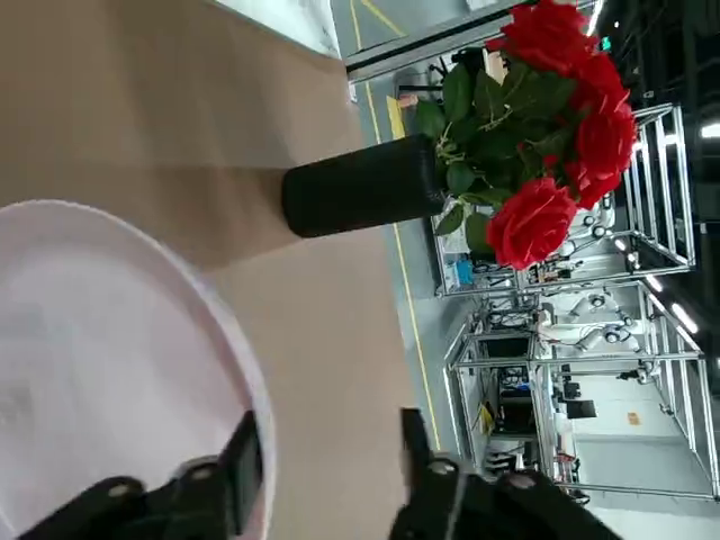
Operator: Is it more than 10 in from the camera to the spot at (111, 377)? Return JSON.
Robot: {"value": false}
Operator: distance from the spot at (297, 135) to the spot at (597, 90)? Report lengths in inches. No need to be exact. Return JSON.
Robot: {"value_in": 14}
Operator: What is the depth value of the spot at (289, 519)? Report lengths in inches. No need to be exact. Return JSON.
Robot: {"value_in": 19}
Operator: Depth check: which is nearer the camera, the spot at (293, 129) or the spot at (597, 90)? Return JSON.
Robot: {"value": "spot at (597, 90)"}
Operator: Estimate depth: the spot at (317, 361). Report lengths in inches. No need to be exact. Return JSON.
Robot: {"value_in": 23}
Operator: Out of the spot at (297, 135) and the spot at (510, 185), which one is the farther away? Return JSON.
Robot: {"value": "spot at (297, 135)"}
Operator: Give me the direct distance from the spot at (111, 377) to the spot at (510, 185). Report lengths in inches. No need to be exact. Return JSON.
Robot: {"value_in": 17}
